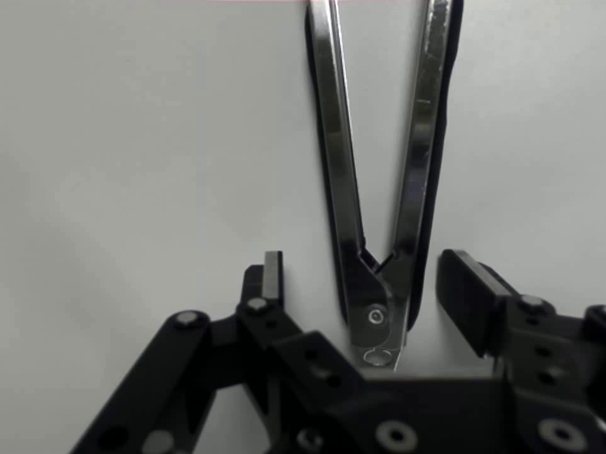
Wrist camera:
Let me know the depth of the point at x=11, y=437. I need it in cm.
22.2 centimeters

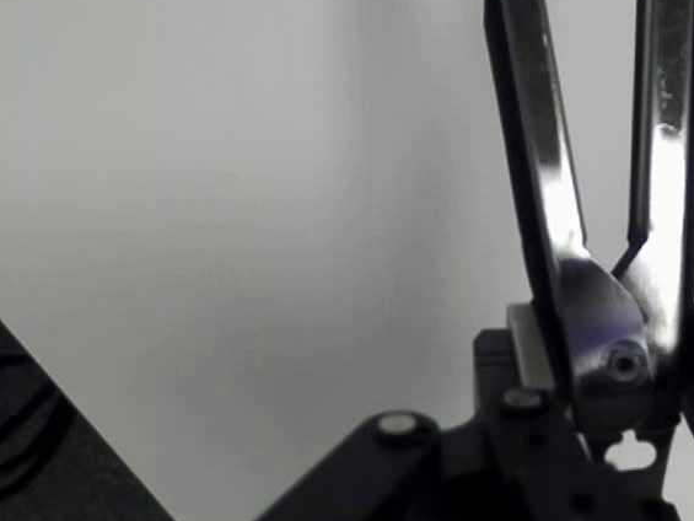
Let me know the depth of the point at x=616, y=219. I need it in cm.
32.5 centimeters

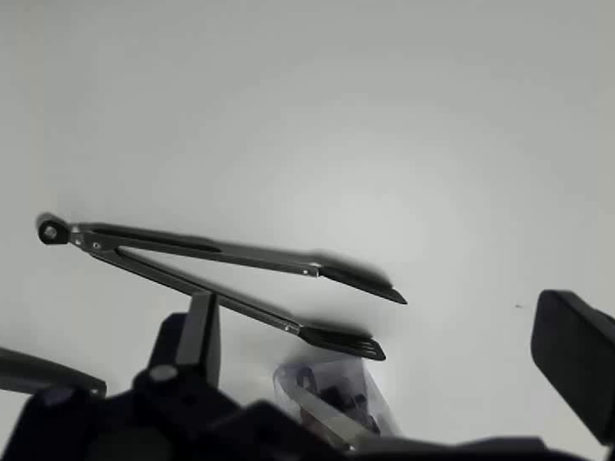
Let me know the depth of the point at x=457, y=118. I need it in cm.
55.1 centimeters

